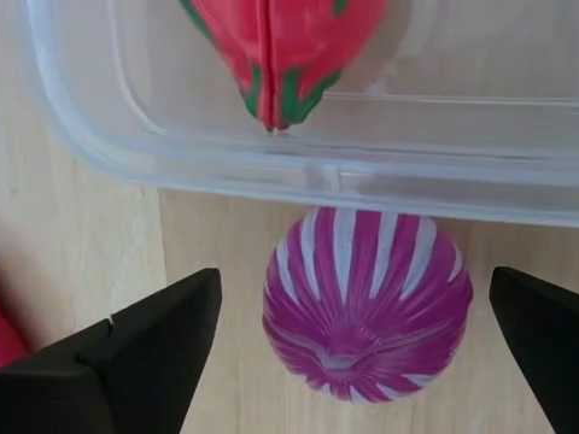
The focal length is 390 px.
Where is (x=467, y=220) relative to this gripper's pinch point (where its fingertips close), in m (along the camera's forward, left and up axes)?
(0.002, -0.032, 0.019)

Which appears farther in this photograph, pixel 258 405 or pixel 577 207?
pixel 258 405

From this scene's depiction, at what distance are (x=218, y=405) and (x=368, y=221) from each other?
0.114 metres

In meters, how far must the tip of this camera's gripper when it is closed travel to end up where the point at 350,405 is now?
0.058

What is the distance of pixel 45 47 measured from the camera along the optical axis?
0.146 m

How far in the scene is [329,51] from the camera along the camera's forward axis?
78 mm

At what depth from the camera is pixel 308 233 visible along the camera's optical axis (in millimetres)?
93

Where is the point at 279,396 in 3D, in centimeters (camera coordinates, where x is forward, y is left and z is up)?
(14.9, 0.4, -6.8)

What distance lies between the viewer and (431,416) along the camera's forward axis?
0.129 m

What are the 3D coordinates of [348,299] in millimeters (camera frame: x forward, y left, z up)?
(84, -13, -18)

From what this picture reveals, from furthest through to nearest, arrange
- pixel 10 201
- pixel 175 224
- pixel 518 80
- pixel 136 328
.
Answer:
pixel 10 201 → pixel 175 224 → pixel 518 80 → pixel 136 328

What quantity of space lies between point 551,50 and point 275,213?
0.091 m

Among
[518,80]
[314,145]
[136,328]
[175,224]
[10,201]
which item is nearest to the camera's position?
[136,328]

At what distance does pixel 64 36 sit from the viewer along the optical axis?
14.2cm

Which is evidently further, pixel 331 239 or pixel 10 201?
pixel 10 201

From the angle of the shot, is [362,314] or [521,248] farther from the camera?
[521,248]

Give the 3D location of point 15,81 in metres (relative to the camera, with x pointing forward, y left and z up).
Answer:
(0.154, 0.102, 0.051)

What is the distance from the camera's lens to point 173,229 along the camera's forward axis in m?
0.146

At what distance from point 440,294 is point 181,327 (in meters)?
0.057

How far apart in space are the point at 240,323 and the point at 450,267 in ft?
0.281

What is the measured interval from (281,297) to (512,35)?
0.292 feet

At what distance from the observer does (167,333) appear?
80 mm

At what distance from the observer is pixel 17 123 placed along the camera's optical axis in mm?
159

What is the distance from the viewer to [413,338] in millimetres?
84

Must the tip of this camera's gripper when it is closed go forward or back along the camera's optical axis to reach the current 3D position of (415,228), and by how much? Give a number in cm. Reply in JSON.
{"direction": "back", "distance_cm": 2.0}

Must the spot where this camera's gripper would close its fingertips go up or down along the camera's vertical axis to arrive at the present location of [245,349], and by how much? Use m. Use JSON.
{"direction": "down", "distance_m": 0.030}

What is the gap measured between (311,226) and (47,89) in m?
0.120
